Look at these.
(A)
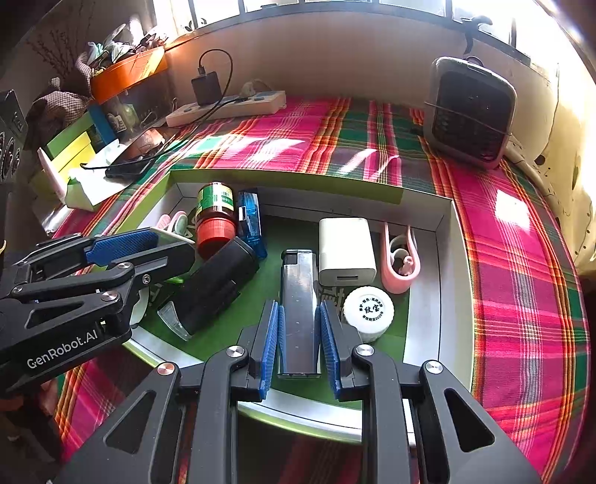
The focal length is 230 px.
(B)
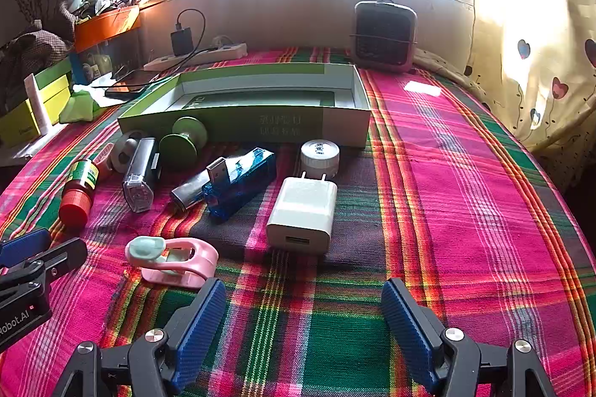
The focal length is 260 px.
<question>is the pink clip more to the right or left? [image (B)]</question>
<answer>left</answer>
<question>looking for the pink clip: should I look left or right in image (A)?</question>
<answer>right</answer>
